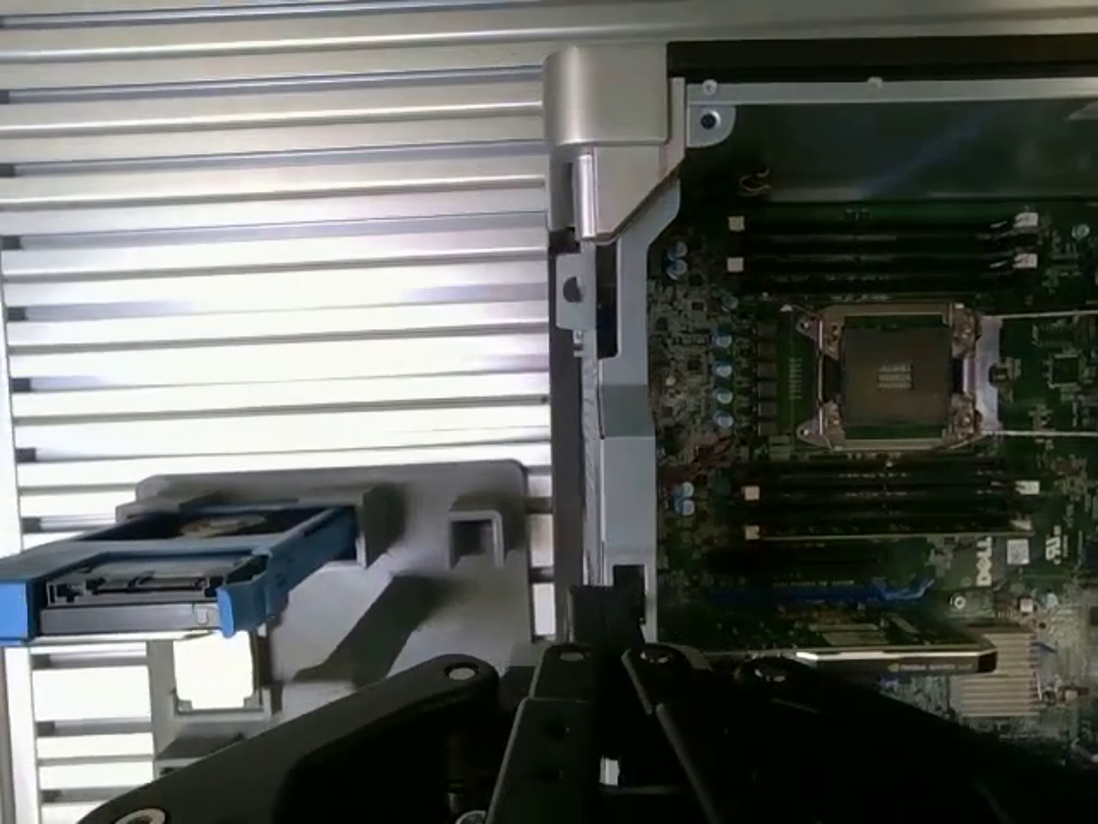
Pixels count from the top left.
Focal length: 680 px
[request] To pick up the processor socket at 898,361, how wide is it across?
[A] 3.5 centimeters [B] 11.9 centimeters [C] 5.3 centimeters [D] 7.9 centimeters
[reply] D
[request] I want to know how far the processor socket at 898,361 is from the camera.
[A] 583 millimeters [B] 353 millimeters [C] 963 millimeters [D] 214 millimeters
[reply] B
